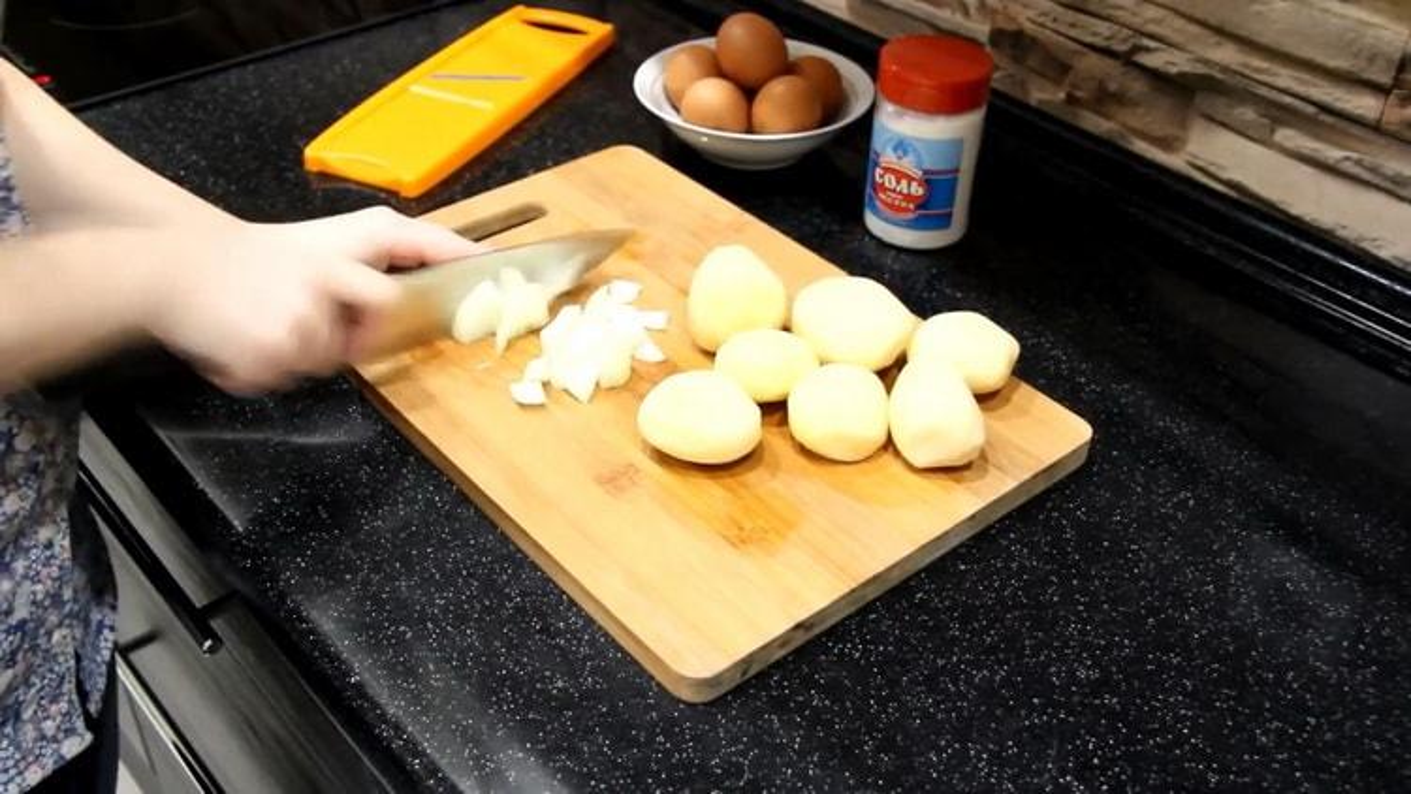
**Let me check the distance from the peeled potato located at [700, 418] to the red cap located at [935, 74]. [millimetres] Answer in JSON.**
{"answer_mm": 281}

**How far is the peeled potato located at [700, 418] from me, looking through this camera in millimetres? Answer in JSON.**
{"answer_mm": 1091}

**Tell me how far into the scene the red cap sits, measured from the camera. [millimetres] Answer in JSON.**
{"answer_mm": 1203}

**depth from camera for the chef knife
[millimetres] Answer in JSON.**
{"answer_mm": 1170}

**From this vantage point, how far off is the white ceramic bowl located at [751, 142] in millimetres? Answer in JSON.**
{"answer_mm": 1325}

